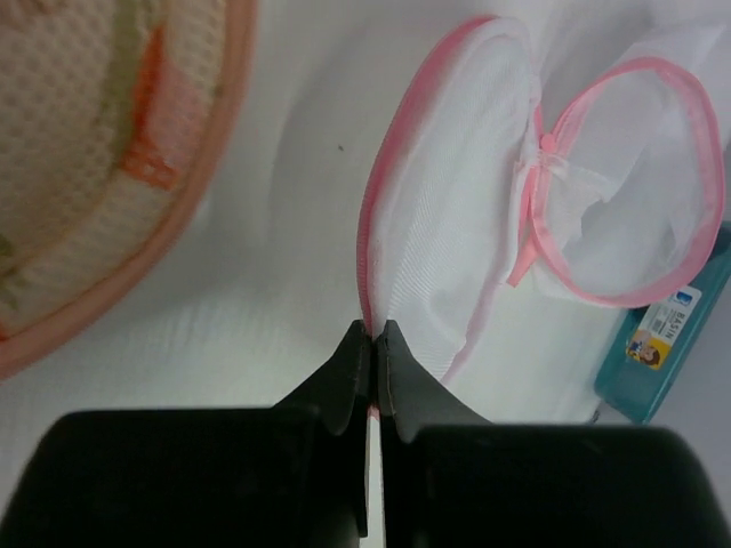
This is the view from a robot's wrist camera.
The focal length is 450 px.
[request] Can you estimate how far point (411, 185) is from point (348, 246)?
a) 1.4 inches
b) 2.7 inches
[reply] a)
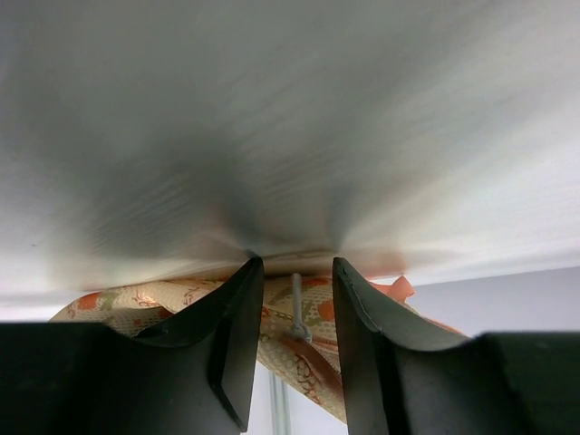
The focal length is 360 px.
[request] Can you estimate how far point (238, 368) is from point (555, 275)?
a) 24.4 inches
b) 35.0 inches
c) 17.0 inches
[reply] a)
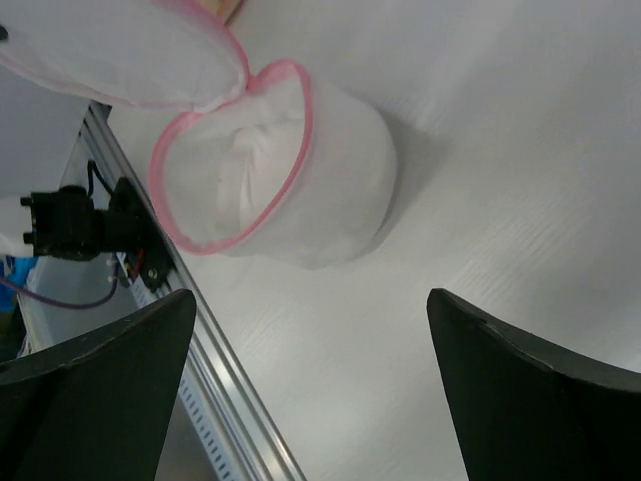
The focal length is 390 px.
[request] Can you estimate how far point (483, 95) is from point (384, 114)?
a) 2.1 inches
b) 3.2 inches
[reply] b)
